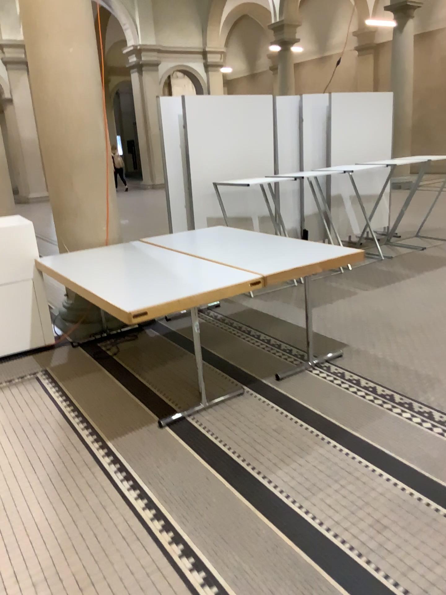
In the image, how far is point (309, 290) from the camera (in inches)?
189

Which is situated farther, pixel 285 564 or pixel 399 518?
pixel 399 518

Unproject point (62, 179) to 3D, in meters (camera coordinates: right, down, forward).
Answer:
(-1.26, -0.89, 3.88)

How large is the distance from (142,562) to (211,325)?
7.74ft

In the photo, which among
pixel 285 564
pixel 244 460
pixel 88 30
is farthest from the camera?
pixel 88 30

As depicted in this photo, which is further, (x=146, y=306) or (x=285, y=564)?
(x=146, y=306)

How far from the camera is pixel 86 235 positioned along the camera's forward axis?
3980 millimetres

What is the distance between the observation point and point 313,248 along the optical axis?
11.4 feet

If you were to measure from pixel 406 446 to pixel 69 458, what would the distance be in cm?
168

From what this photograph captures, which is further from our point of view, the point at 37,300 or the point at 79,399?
the point at 37,300

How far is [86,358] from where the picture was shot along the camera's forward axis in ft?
12.0

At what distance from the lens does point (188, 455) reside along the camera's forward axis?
2.42m

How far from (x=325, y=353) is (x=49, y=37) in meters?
3.05

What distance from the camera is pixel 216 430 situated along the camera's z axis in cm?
263

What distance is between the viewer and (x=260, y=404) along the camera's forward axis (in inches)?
112

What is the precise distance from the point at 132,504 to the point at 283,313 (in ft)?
7.91

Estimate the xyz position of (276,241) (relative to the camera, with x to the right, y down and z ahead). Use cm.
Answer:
(41, -37, 367)

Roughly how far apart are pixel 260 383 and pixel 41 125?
2.56 metres

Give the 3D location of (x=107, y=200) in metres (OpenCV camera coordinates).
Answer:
(-0.93, -0.74, 3.96)

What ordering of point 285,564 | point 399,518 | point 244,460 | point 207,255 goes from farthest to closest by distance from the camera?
point 207,255 → point 244,460 → point 399,518 → point 285,564

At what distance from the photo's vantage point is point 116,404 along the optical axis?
297cm

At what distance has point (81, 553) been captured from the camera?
1.88m

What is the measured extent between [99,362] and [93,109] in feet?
6.32
